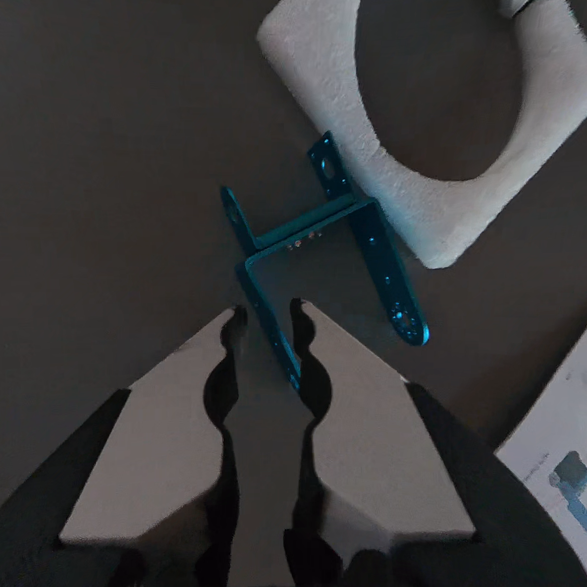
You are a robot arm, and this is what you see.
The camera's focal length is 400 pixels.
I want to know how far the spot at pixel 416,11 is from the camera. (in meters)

0.186m

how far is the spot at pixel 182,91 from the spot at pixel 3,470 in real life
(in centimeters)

15.5cm

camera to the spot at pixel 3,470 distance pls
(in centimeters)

13.5cm

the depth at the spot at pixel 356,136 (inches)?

6.6in

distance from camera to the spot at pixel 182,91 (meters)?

0.157m

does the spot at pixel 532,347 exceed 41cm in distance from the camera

no

